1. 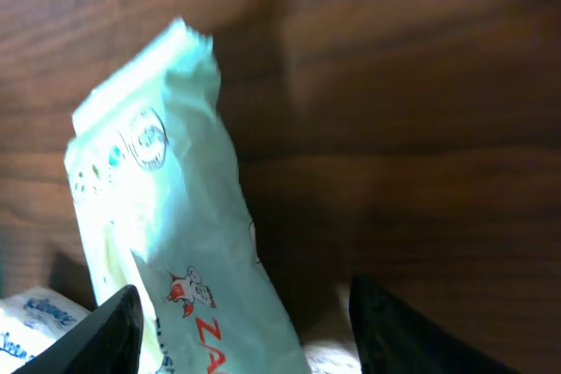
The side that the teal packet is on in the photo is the left.
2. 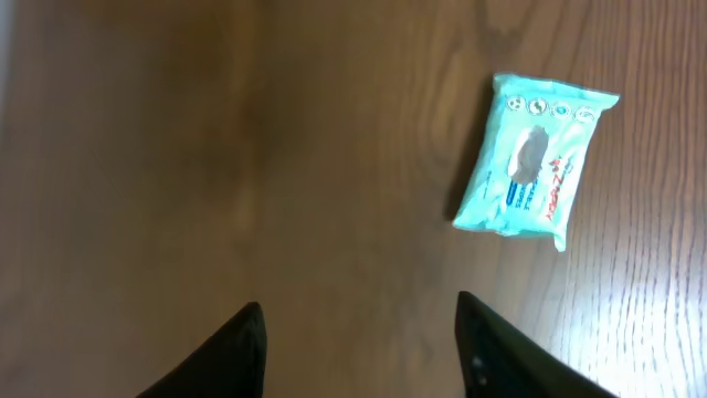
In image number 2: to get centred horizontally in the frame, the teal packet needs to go left.
